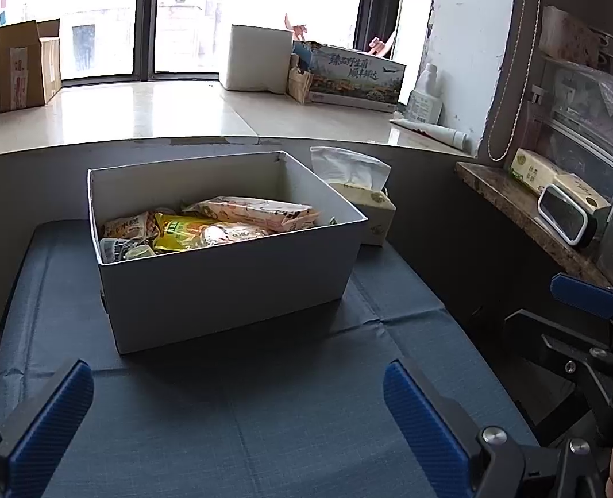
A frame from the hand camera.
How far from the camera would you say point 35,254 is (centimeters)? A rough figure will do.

40

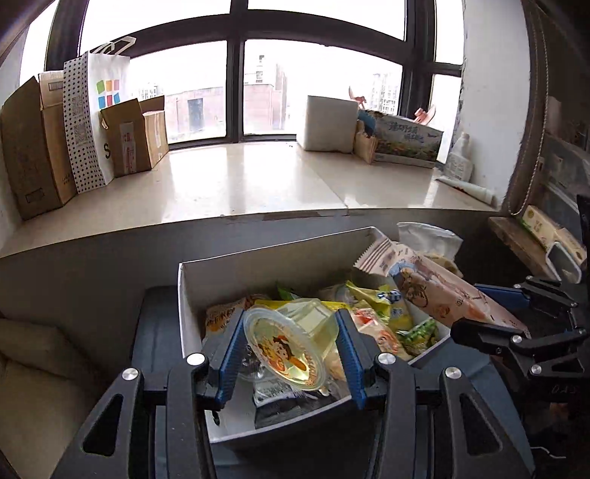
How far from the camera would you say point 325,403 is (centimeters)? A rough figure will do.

18

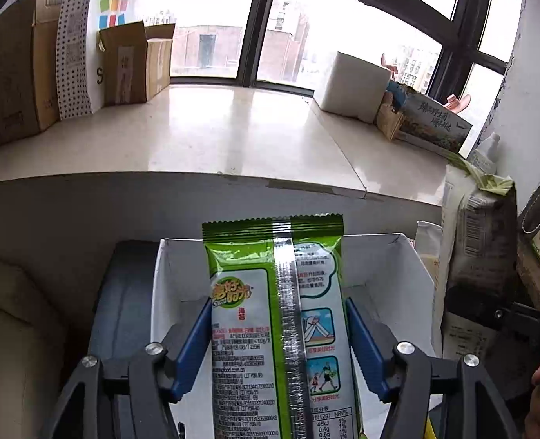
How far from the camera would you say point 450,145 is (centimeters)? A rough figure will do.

59

